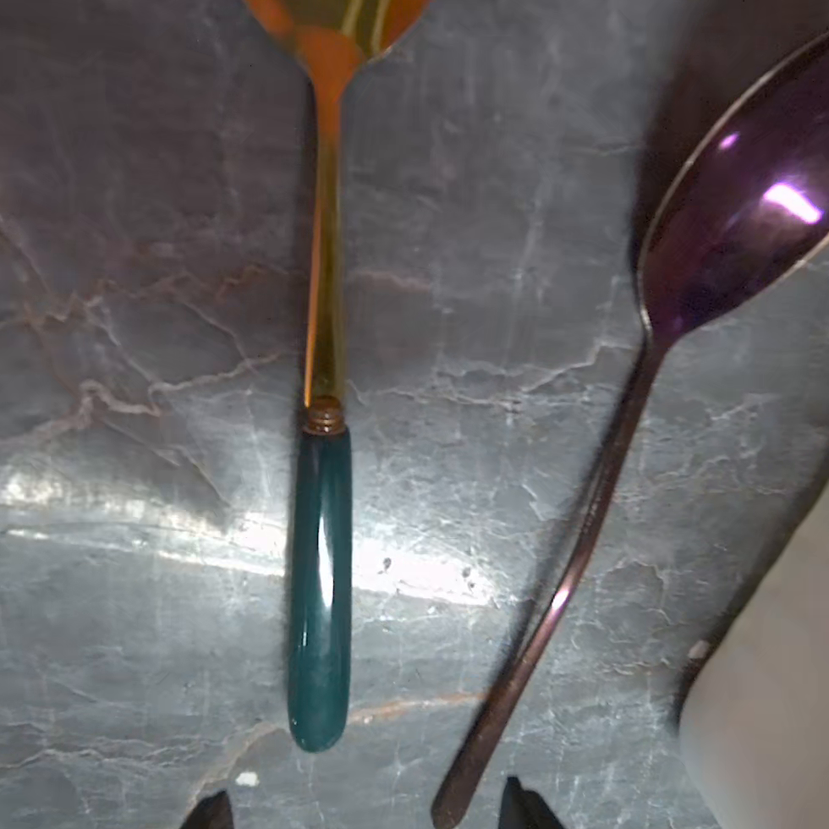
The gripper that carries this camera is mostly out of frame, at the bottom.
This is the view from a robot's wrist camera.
How far should the end effector advance along its axis to be level with the spoon at [773, 183]?
approx. 0.052 m
Operator here: in the gripper camera, should I jog up or down to aim at the spoon at [773, 183]?
up
From the camera's perspective on the wrist, up or down to point at the marbled teal handle at [321, 508]?
up
How far sideways must you move the gripper to be aligned with the spoon at [773, 183]?
right: 0.072 m
If the hand keeps moving straight where it points, how far until the fingertips are level with the marbled teal handle at [321, 508]?
approx. 0.044 m
how much left or right till im lined up with the marbled teal handle at [321, 508]
left: 0.010 m
